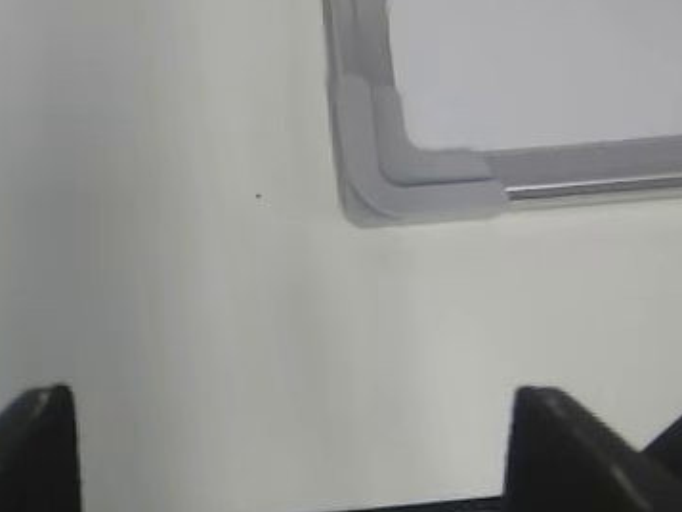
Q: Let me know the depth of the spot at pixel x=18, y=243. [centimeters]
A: 28.6 centimeters
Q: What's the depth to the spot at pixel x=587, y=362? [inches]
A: 11.6 inches
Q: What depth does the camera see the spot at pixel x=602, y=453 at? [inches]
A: 4.0 inches
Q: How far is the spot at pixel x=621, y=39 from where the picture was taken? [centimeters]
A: 30.3 centimeters
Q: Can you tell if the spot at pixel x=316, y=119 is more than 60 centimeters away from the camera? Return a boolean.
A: false
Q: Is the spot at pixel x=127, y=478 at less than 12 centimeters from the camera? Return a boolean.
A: false
